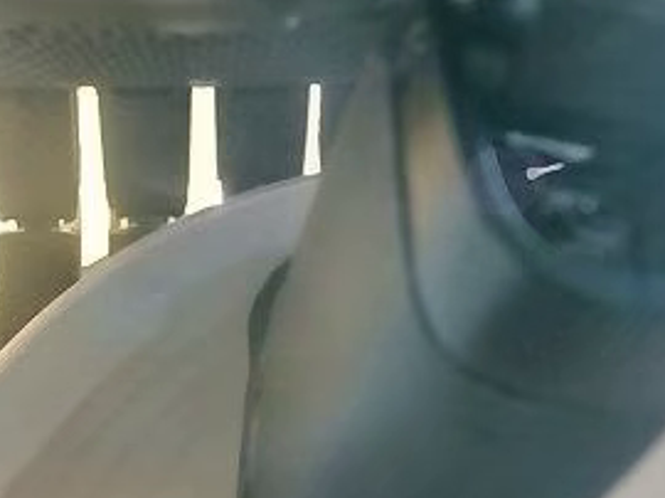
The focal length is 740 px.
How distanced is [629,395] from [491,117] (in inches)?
0.90

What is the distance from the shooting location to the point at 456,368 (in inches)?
2.24

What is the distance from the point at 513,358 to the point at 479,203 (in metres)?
0.01

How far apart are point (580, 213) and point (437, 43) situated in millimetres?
15

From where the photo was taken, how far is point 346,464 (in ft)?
0.23

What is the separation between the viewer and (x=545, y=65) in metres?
0.06

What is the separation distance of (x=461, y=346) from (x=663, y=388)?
1.5cm

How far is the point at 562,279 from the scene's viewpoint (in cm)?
5.2

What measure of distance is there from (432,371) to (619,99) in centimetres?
2.3

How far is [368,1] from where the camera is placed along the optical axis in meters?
0.06

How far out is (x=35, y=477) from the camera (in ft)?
0.33

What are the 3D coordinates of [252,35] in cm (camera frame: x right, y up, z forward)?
(-0.7, 1.7, 6.1)

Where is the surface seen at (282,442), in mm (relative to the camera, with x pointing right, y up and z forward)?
(-5, -20, 77)

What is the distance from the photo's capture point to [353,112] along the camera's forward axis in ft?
0.20

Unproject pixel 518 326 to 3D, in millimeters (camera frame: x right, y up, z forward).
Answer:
(13, -5, 54)

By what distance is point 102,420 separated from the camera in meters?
0.10

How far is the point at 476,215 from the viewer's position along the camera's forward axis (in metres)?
0.05
